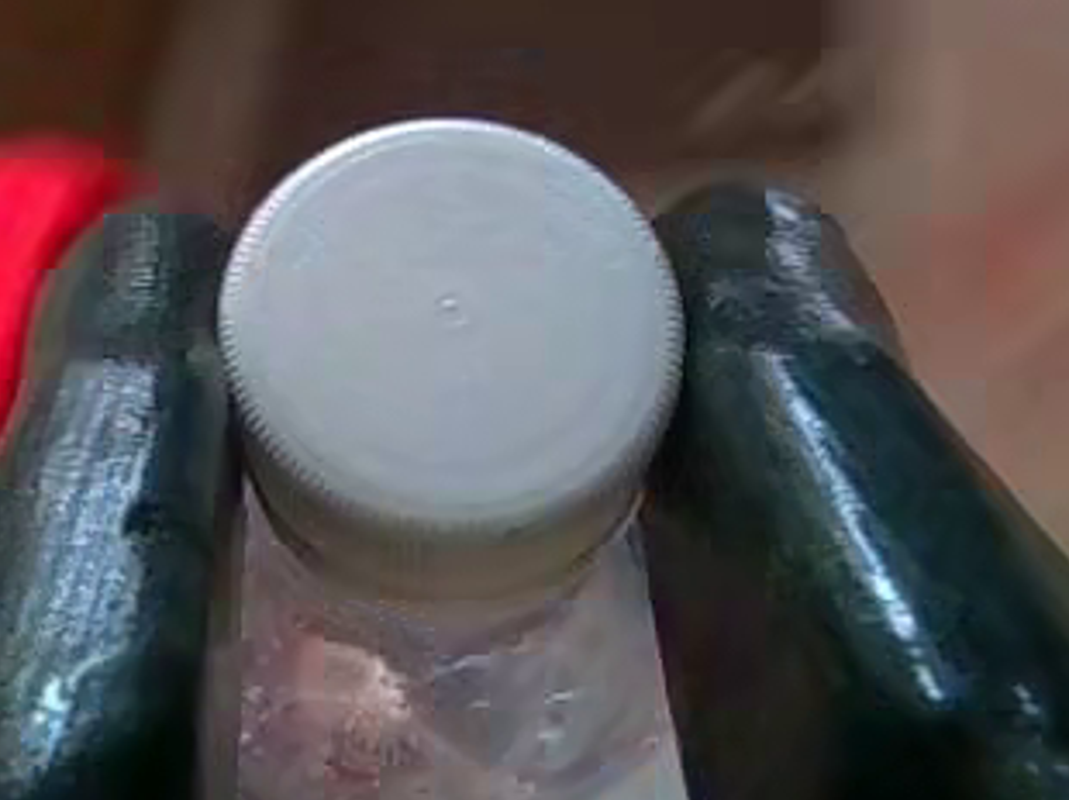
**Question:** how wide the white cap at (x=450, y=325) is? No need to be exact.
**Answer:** 27 millimeters.

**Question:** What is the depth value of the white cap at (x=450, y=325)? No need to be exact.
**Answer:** 83 millimeters.

